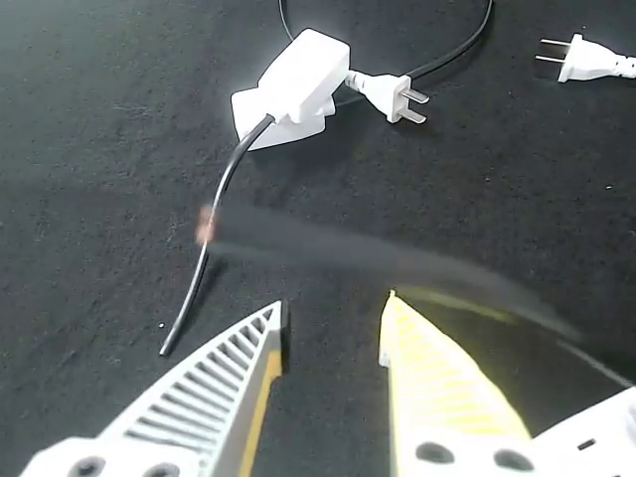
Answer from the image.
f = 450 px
Do you think point (511, 275) or point (190, 203) is closer to the camera? Tell me briefly.
Looks like point (511, 275).
How far into the scene is point (40, 277), counting from the camera? Tell me briefly.
270 mm, roughly.
how far is it point (341, 330) to point (449, 18)
Tell me briefly.
Best guess: 221 mm.
I want the one farther from the camera, point (490, 155) or point (449, 18). Tell me briefly.
It's point (449, 18).
Which is nearer to the camera, would you say: point (341, 330) or point (192, 218)? Tell me briefly.
Point (341, 330) is closer to the camera.
How far are point (190, 203) and point (40, 277) from each other? Tell me briefly.
About 100 mm apart.
Measure the straight-line distance from point (490, 155) to point (511, 275). Tell me briefly.
Best guess: 70 mm.
